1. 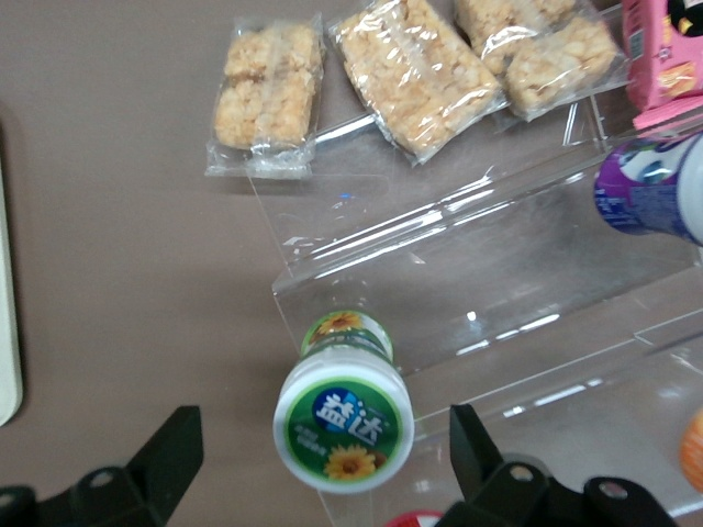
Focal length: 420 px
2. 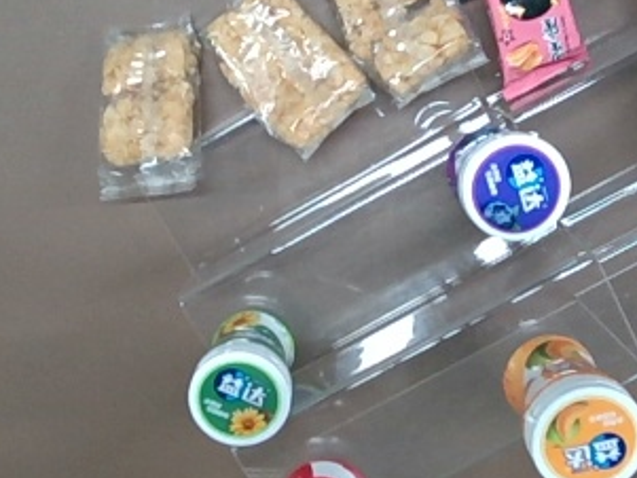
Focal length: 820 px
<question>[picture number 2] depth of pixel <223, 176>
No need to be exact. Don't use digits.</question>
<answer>twenty-three inches</answer>
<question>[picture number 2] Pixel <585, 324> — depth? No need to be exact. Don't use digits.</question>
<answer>twenty-three inches</answer>
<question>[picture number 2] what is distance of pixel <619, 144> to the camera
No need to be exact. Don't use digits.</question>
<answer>twenty-two inches</answer>
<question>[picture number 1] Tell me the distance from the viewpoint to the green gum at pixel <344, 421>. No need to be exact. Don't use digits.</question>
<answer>six inches</answer>
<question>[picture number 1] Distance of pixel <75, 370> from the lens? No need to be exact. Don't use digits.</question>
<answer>thirteen inches</answer>
